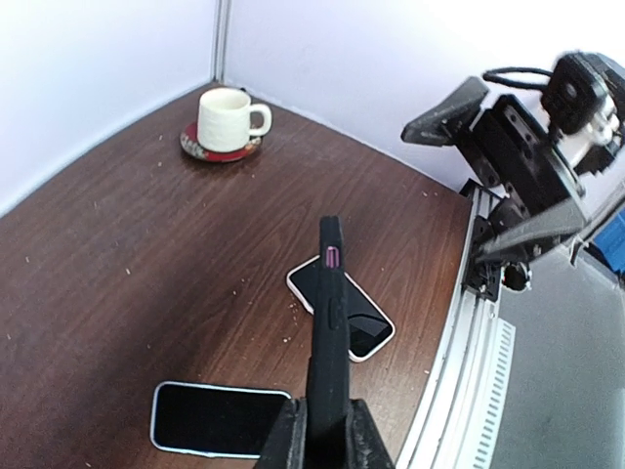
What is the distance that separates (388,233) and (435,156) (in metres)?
0.280

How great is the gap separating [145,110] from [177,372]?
1.900 feet

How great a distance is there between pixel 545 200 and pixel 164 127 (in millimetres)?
659

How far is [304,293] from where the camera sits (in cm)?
42.3

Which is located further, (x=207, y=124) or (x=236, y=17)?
(x=236, y=17)

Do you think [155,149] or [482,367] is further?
[155,149]

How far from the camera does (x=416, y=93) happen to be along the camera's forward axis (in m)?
0.625

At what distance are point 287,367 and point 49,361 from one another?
0.300 m

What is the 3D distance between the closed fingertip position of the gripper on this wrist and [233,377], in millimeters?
286

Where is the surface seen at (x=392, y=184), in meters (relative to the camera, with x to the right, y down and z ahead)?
(0.138, -0.118, 0.625)

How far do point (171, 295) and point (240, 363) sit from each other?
126mm

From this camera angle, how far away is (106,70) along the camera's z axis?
482 millimetres

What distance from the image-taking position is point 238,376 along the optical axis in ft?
1.133

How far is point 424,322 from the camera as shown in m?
0.445

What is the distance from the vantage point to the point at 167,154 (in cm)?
54.4

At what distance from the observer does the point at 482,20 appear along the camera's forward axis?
462 millimetres

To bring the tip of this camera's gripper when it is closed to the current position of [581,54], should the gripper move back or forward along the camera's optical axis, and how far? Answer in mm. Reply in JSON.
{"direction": "forward", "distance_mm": 31}

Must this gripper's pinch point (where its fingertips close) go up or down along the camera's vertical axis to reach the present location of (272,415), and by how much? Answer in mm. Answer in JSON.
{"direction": "down", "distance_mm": 131}

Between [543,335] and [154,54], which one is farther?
[154,54]

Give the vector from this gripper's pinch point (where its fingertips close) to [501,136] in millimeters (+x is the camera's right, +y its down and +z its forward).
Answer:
(141, -138, 131)

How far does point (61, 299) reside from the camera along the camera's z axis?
337mm

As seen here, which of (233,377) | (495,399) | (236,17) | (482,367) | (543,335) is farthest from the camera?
(236,17)

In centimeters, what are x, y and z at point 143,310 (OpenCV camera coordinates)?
(-22.3, 8.2, 36.4)

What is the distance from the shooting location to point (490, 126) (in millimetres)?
230

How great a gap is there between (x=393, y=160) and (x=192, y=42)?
0.557m

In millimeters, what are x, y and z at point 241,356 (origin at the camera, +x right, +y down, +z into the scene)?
(-93, 130, 361)

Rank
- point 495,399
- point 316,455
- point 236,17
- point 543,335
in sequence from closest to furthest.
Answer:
point 316,455 < point 495,399 < point 543,335 < point 236,17
